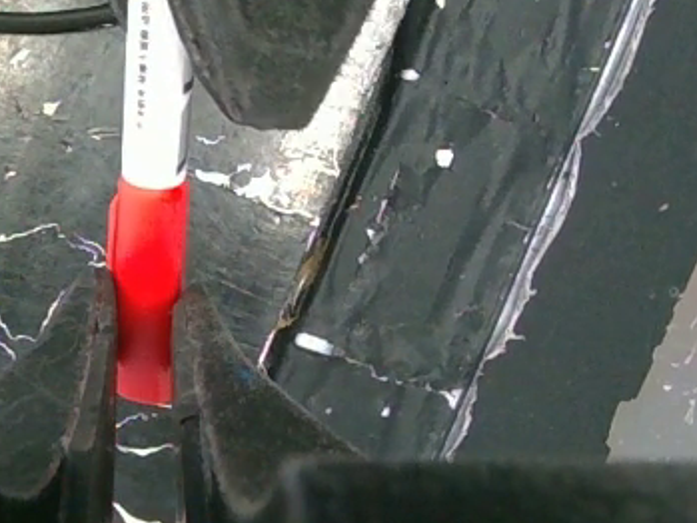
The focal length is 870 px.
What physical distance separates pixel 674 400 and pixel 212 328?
0.25m

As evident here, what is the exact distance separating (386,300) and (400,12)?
0.10 metres

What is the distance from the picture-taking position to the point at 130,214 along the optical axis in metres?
0.13

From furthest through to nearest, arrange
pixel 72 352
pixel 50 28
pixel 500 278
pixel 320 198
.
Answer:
1. pixel 500 278
2. pixel 320 198
3. pixel 50 28
4. pixel 72 352

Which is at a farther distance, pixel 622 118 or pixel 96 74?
pixel 622 118

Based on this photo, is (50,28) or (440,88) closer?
(50,28)

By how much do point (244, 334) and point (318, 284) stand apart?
30 millimetres

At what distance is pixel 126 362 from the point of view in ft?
0.45

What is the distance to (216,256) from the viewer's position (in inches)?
11.36

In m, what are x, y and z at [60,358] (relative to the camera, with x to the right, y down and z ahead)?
(-0.034, 0.012, 0.100)

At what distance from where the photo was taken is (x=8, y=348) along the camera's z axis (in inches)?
10.91

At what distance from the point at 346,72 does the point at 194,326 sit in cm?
18.3

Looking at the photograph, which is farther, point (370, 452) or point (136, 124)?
point (370, 452)

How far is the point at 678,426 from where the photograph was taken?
338 mm

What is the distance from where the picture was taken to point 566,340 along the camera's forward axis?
0.32 metres

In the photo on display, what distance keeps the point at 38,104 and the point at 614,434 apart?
22.9cm

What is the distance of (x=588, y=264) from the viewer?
1.046 feet

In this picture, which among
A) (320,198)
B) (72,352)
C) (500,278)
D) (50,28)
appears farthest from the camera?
(500,278)

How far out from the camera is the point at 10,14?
25.5 centimetres

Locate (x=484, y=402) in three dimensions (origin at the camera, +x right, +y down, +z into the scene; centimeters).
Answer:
(4.4, 4.8, 31.9)

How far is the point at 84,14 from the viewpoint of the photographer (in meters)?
0.26

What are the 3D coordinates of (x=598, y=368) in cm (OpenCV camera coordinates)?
(8.3, 3.6, 32.7)

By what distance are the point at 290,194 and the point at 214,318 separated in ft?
0.55
